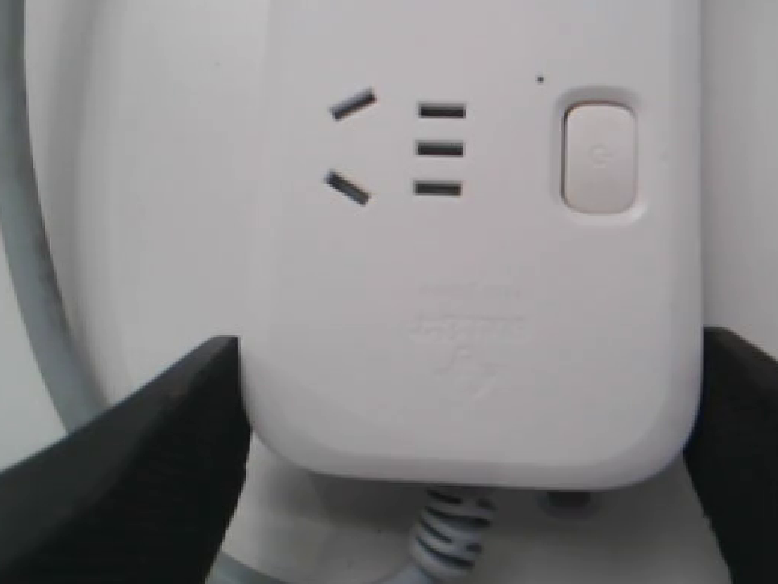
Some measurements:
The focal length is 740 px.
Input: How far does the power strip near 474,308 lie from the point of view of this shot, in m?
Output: approx. 0.109 m
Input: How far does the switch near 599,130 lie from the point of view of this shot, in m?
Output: approx. 0.114 m
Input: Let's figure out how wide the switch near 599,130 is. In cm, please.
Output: approx. 1.1 cm
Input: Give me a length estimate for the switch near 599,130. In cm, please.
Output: approx. 1.7 cm
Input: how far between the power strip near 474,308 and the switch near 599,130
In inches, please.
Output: approx. 1.3 in
